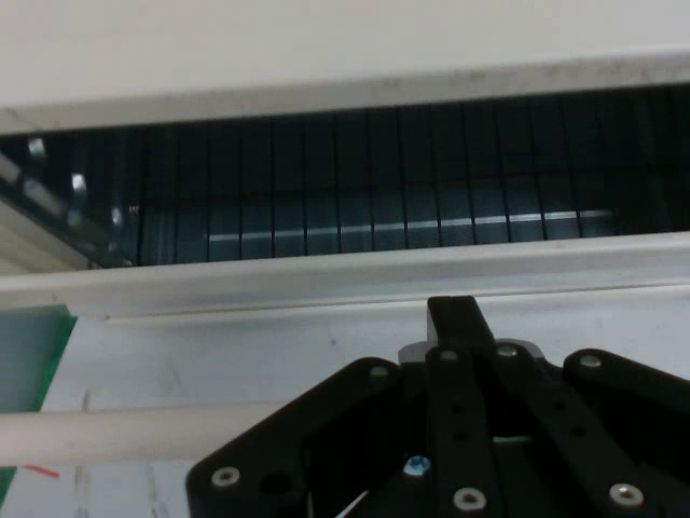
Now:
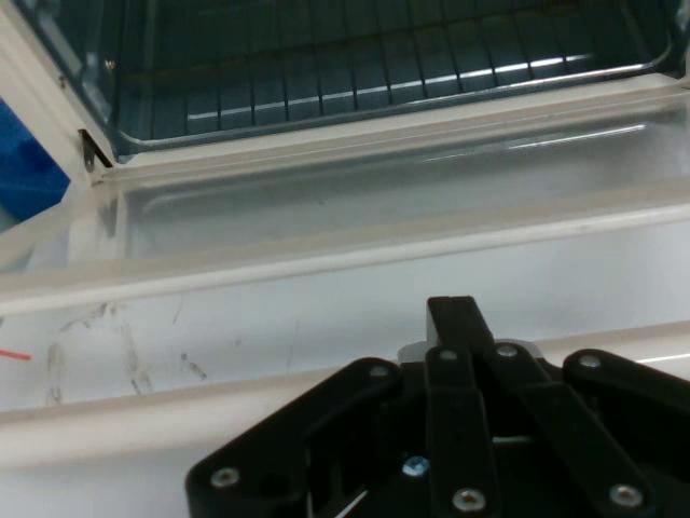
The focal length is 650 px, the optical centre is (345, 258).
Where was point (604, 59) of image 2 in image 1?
[621, 219]
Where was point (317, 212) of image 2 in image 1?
[333, 343]
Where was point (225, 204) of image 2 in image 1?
[246, 327]
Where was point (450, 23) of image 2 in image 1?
[469, 161]
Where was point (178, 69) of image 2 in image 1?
[199, 192]
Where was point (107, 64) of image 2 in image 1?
[130, 208]
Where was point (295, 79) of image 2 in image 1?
[315, 209]
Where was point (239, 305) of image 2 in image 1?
hidden
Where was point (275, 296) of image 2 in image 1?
hidden
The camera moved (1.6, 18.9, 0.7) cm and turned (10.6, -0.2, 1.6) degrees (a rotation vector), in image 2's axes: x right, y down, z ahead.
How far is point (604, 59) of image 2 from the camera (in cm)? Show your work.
Match in image 1: (621, 219)
Lens distortion: small
Without the rotation = (621, 219) rotated by (-10.6, 0.2, -1.6) degrees = (626, 332)
Disparity in y = 332 - 59 = 273 px
Pixels from centre = 332 - 258 = 74 px
Depth = (focal length * move down - pixels from centre * move ahead) / disparity = (650 * 18.9 - 74 * 0.7) / 273 = (12285 - 51.8) / 273 = 12233.2 / 273 = 44.8 cm
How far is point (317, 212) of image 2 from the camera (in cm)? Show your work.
Match in image 1: (333, 343)
Lens distortion: small
Without the rotation = (333, 343) rotated by (-10.6, 0.2, -1.6) degrees = (339, 470)
Disparity in y = 470 - 212 = 258 px
Pixels from centre = 470 - 258 = 212 px
Depth = (focal length * move down - pixels from centre * move ahead) / disparity = (650 * 18.9 - 212 * 0.7) / 258 = (12285 - 148.4) / 258 = 12136.6 / 258 = 47.0 cm
